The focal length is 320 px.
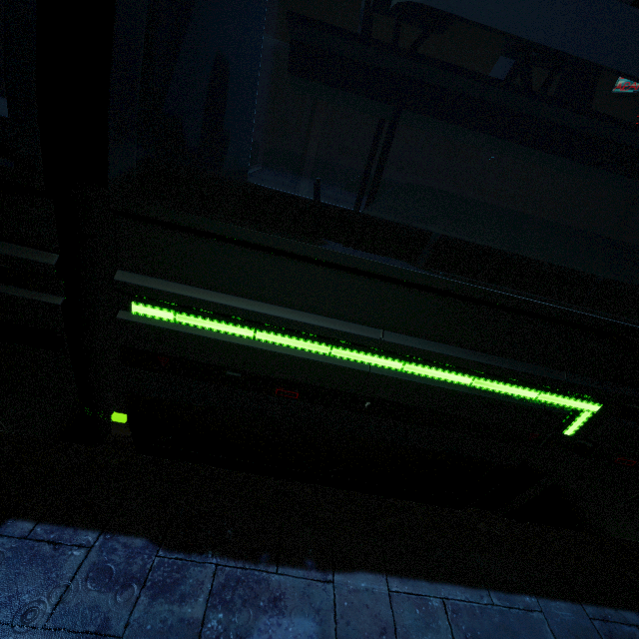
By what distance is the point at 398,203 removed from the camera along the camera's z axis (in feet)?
6.20

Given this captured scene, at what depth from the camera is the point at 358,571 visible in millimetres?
2398

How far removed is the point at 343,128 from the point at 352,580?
25.5 meters

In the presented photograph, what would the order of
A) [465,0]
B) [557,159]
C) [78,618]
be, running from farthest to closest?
[557,159] > [78,618] > [465,0]

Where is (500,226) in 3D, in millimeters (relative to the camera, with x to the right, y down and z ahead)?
(1103, -568, 1944)

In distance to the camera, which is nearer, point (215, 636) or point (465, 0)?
point (465, 0)

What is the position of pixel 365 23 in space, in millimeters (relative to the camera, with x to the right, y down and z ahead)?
(391, -2494, 2691)

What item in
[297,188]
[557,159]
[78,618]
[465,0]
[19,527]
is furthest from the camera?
[297,188]

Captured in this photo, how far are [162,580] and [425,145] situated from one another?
26.8 meters

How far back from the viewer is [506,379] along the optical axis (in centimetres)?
221

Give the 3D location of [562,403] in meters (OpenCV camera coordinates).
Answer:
(1.72, 0.60, 2.25)

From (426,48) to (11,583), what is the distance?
2835 cm

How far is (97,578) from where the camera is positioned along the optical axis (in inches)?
78.5

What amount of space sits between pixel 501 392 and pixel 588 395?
23.6 inches

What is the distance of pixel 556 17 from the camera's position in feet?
5.09

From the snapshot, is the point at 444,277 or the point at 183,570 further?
the point at 183,570

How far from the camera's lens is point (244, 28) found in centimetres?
272

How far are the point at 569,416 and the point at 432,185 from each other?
25.3 metres

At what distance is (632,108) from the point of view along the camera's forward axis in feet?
71.5

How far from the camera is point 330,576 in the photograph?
2324 mm

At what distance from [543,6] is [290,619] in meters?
3.69

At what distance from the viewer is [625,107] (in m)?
22.0

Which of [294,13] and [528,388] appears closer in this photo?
[294,13]
